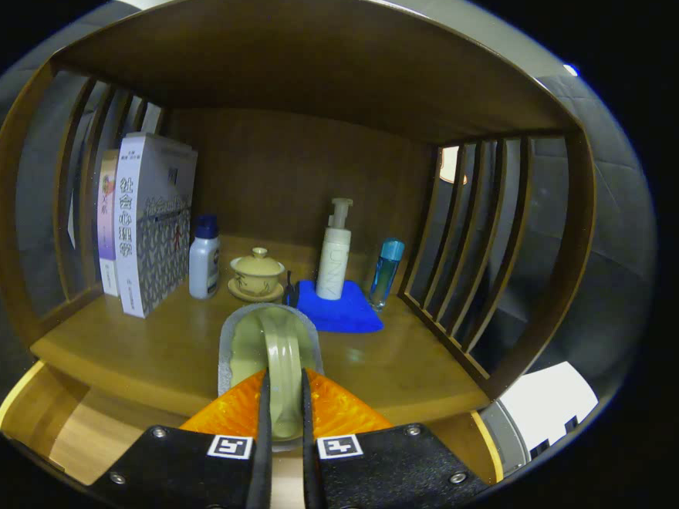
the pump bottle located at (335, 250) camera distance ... 38.9 centimetres
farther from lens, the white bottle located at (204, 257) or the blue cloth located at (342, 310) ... the blue cloth
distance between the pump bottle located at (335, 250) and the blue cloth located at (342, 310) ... 10.5 centimetres
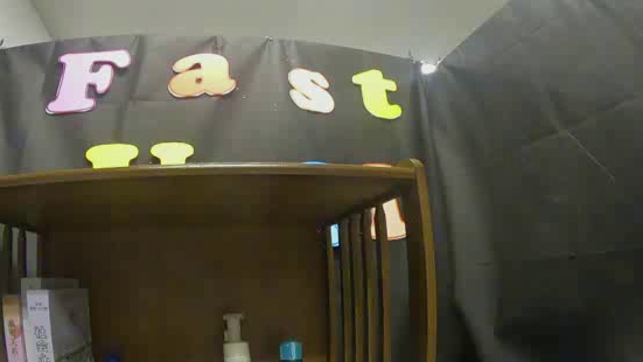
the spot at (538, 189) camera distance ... 97.6 centimetres
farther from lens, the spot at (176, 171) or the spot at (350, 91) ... the spot at (350, 91)
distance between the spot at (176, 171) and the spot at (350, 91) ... 124.0 centimetres
